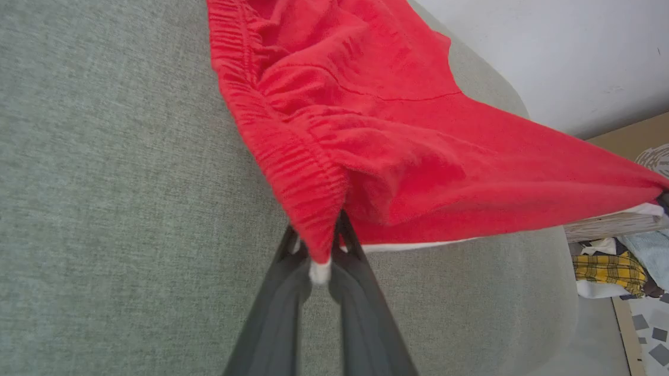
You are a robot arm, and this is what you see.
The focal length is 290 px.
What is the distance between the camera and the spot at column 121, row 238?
About 125 millimeters
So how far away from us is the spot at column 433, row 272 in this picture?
About 241 millimeters
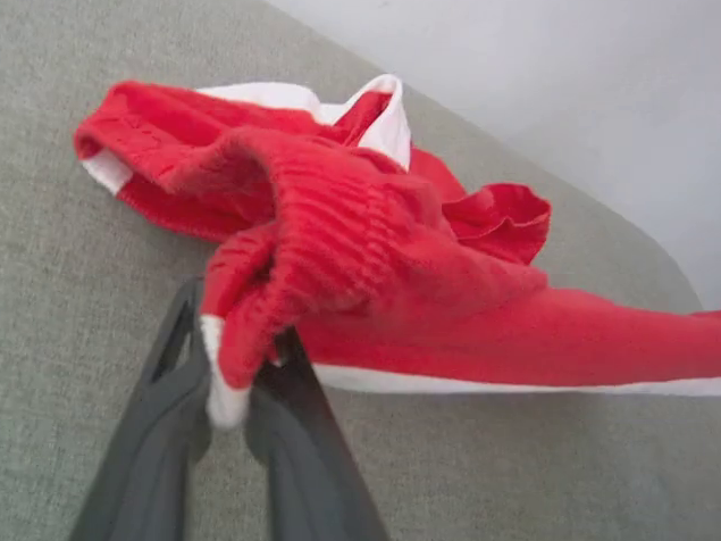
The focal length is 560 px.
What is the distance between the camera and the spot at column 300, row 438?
About 70 millimeters
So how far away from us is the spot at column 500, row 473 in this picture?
About 278 millimeters
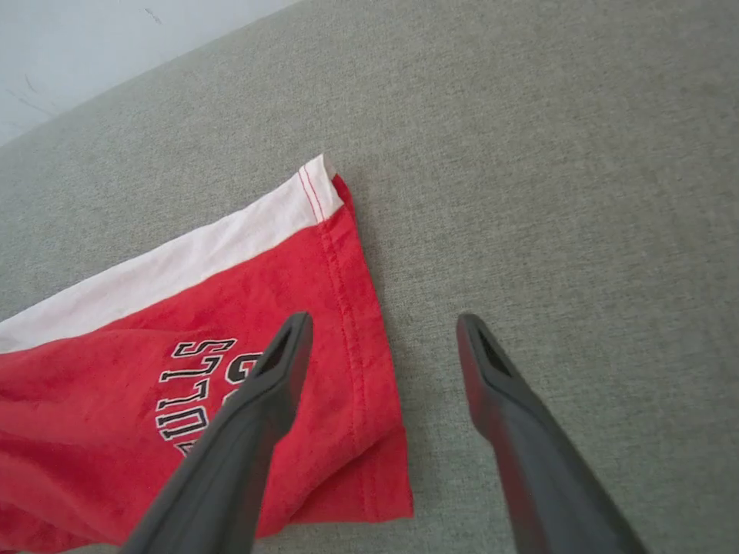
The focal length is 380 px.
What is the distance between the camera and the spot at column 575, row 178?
About 168 millimeters
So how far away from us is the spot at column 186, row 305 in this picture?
About 196 millimeters
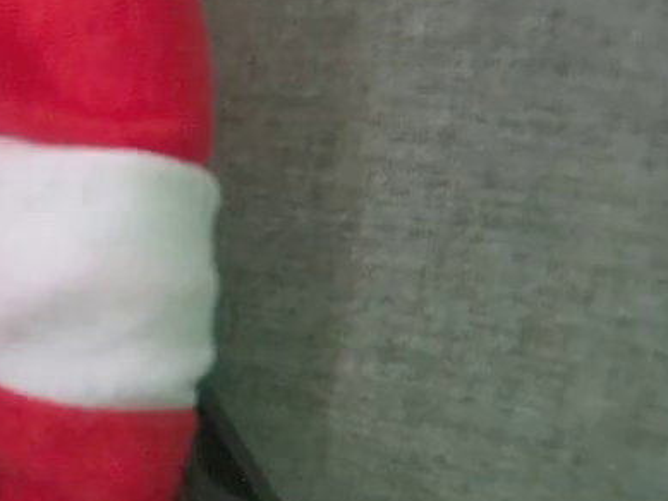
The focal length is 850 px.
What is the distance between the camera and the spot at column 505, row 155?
About 100 millimeters
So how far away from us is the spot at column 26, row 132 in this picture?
About 82 millimeters
